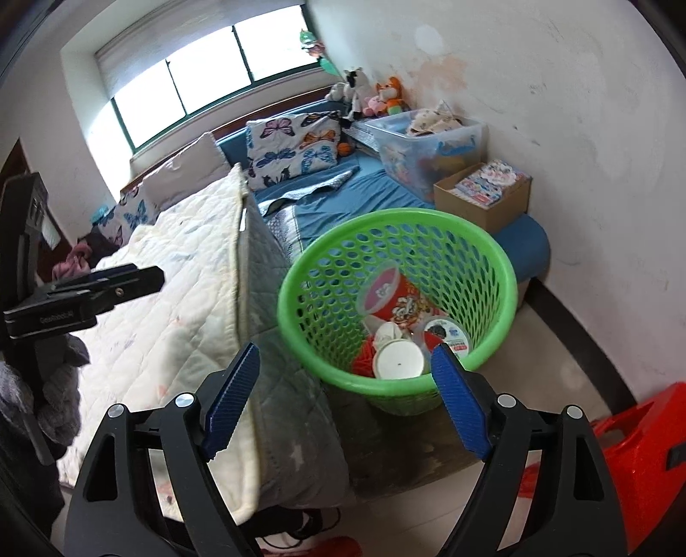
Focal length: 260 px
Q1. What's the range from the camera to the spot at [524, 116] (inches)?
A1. About 20.9 inches from the camera.

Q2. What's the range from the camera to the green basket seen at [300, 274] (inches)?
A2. About 13.3 inches from the camera.

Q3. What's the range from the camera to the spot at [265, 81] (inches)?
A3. About 72.3 inches from the camera.

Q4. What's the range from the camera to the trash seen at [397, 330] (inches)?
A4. About 13.5 inches from the camera.

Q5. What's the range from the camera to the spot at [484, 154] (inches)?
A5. About 30.4 inches from the camera.

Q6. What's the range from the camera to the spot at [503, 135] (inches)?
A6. About 25.9 inches from the camera.

